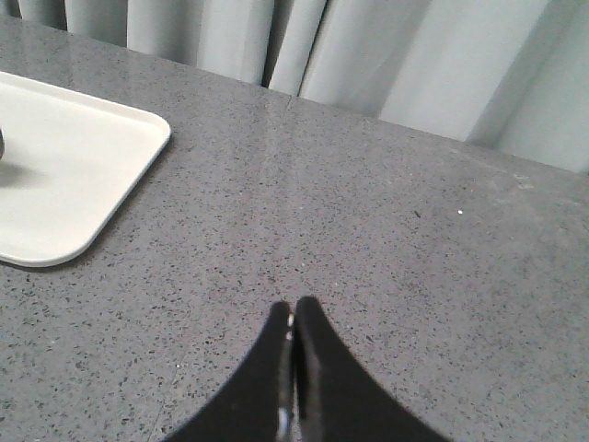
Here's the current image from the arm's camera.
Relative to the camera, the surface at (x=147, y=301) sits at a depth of 315mm.
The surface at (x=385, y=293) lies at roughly 369mm from the camera.
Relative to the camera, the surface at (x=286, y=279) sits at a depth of 358mm.
